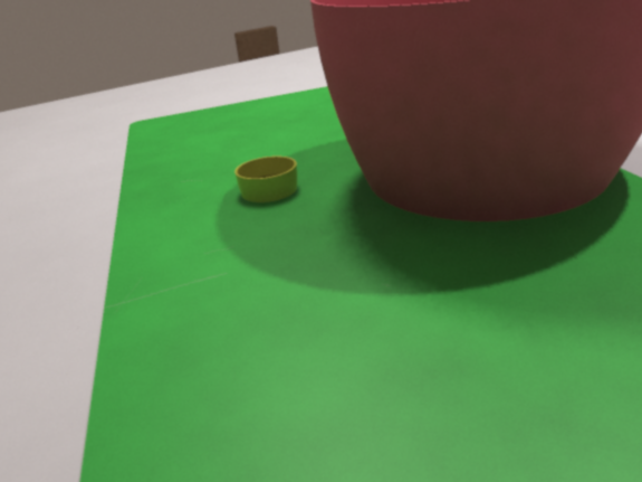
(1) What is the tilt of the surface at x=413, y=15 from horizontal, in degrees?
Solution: ~88°.
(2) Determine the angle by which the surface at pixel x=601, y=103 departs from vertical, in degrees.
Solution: ~13°.
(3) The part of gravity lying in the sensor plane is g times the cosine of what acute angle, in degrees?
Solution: ~28°.
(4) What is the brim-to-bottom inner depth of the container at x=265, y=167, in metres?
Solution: ~0.01 meters.
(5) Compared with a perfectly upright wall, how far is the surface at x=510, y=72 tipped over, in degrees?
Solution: ~6°.
